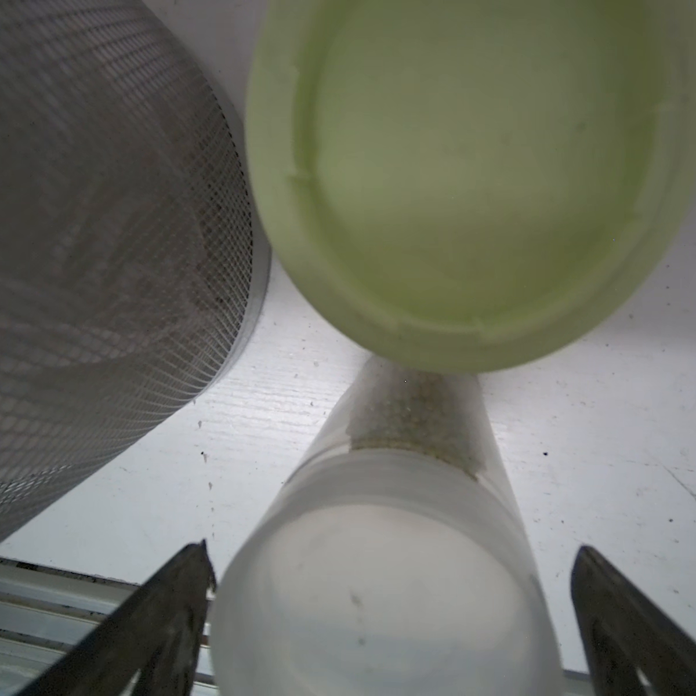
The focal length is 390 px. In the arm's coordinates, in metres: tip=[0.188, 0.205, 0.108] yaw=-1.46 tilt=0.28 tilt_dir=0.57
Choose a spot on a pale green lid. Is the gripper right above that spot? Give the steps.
Pale green lid: at (477, 141)
Going straight down, the gripper lands at: (414, 408)
Gap right in the picture ~ 0.016 m
Gap up in the picture ~ 0.090 m
Picture right, in the arm's axes = (cos(yaw), sin(yaw)) = (cos(-1.46), sin(-1.46)) = (0.111, -0.994)
Picture up, in the arm's axes = (-sin(yaw), cos(yaw)) = (0.994, 0.111)
Move = gap right * picture right + gap up * picture up = 0.016 * (0.111, -0.994) + 0.090 * (0.994, 0.111) = (0.091, -0.006) m
New position = tip + move = (0.188, 0.205) + (0.091, -0.006) = (0.279, 0.199) m
Distance to move = sqrt(0.091**2 + (-0.006)**2) = 0.091 m
Lined up (within 0.02 m)? 0.091 >= 0.02, so no
